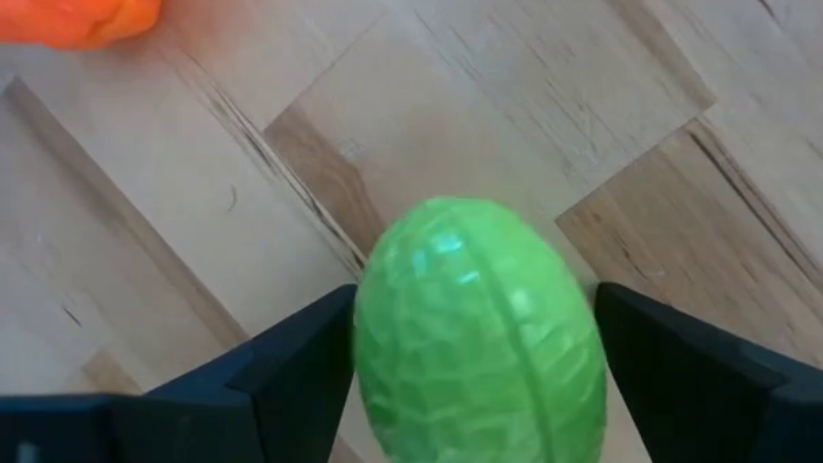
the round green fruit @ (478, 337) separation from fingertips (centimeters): 3.1
